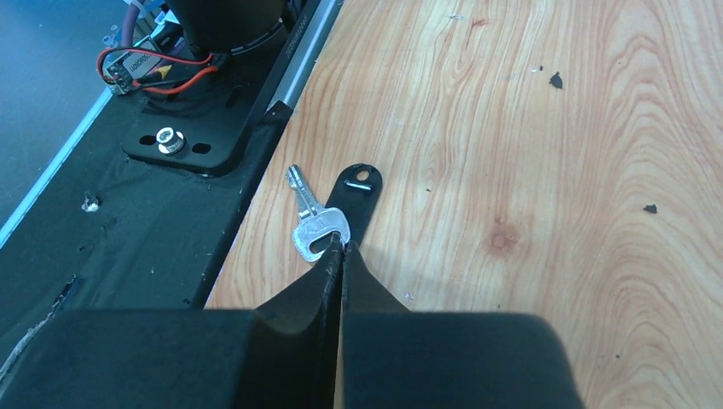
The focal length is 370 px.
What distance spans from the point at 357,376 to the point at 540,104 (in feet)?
0.589

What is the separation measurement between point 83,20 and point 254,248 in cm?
25.6

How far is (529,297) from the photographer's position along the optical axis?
5.35 inches

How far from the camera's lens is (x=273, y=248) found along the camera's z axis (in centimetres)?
16.4

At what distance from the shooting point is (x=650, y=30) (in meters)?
0.184

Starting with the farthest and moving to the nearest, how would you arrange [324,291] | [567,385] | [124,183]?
[124,183]
[324,291]
[567,385]

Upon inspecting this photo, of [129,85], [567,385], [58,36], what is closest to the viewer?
[567,385]

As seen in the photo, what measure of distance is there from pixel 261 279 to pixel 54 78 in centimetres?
22.6

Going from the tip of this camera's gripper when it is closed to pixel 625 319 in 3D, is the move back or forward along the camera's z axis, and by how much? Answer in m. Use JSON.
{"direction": "back", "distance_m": 0.022}

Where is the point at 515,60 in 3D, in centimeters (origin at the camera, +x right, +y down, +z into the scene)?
(8.2, -7.4, 19.0)

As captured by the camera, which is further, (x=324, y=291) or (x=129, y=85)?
(x=129, y=85)

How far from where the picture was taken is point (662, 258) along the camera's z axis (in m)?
0.134

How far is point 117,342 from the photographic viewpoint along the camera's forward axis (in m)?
0.032

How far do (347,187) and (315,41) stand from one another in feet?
0.352

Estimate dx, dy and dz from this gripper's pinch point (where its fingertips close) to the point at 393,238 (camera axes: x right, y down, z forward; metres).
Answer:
(0.021, -0.004, 0.007)

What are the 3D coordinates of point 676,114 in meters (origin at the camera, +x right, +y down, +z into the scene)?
(0.140, -0.039, 0.160)

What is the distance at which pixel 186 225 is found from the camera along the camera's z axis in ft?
0.578

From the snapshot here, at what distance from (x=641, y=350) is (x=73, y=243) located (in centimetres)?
24.4

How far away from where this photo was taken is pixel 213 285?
0.539ft

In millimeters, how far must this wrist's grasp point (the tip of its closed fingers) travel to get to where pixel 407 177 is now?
46

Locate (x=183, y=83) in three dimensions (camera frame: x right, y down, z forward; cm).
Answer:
(-10.1, -6.9, 21.0)

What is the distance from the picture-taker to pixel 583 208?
0.484ft

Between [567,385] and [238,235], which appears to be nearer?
[567,385]

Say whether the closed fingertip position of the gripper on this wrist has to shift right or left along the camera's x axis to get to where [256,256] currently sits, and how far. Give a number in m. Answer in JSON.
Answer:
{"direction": "left", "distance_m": 0.039}

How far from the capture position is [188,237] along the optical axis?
0.173 meters

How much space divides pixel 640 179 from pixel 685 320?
0.184ft

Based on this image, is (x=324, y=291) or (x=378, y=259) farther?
(x=378, y=259)
